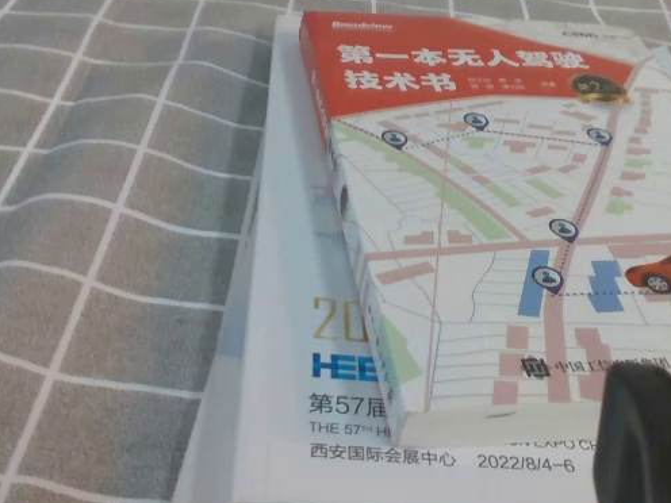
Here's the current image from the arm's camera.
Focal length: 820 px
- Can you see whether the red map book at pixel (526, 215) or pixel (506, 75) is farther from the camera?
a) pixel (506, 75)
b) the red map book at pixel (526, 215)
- a) pixel (506, 75)
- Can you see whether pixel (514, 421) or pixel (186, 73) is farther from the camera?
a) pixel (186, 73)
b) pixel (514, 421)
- a) pixel (186, 73)
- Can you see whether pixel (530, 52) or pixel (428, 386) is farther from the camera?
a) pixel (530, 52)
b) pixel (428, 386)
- a) pixel (530, 52)
